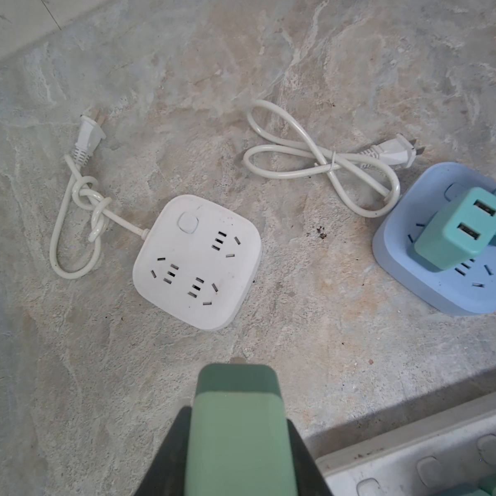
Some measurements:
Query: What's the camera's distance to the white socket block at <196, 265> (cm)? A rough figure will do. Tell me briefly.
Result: From the lens, the white socket block at <196, 265> is about 24 cm away.
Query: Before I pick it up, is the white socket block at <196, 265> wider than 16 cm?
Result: No
